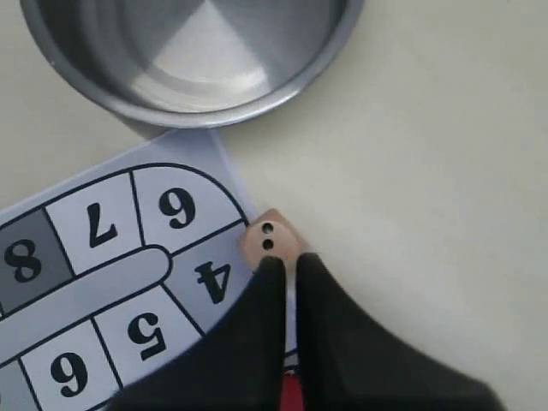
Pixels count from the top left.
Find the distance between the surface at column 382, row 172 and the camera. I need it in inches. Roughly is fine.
Approximately 9 inches.
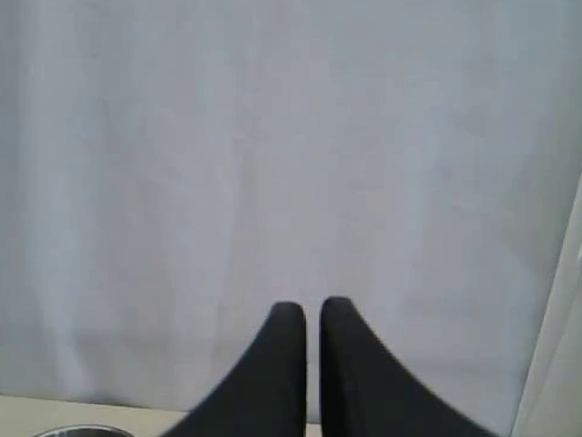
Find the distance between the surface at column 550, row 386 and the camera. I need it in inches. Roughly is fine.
Approximately 35 inches.
